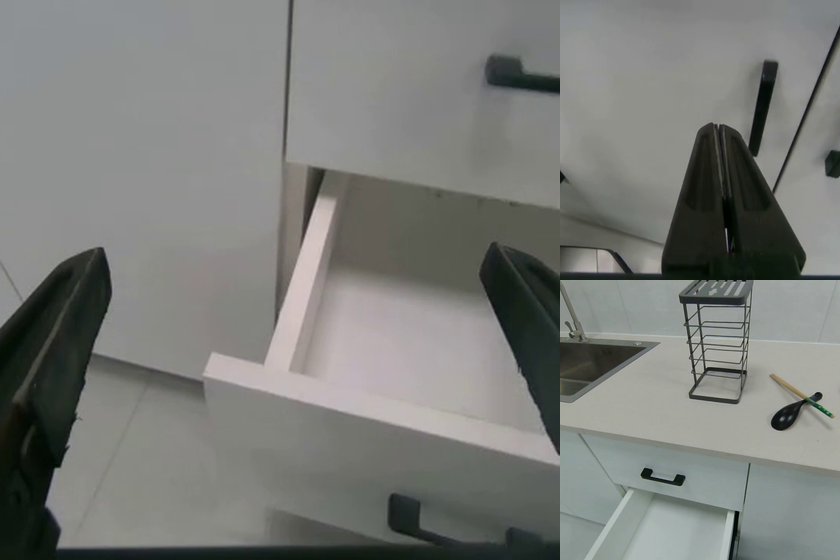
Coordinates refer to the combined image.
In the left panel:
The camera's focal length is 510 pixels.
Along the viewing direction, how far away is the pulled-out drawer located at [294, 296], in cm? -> 38.6 cm
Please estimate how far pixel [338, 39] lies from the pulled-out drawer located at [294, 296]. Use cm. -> 18.1 cm
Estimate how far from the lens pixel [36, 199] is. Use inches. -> 21.4 in
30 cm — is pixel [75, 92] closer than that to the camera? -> no
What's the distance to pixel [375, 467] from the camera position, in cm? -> 33.6 cm
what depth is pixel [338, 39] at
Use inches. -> 13.7 in
